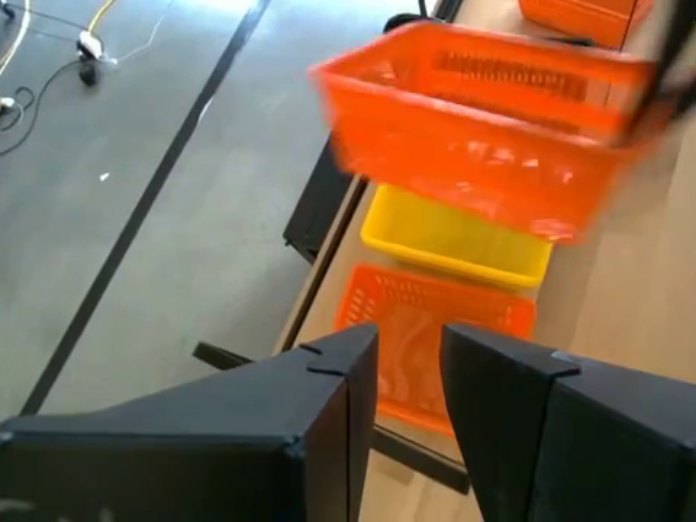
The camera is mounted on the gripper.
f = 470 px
distance camera pixel (23,79)
Use meters. Return JSON. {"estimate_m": 2.38}
Camera-wise, pixel (199,180) or pixel (461,287), which is closer? Return JSON. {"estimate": "pixel (461,287)"}
Give the depth of pixel (99,274) relative to the camera. Use meters. Return JSON. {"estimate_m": 1.73}
I need the actual distance from pixel (199,180) to pixel (166,267), not the on-screen one. Use meters. Return JSON. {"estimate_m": 0.35}
Check whether the distance from the camera to pixel (441,267) is below 0.2 m. Return JSON. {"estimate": false}
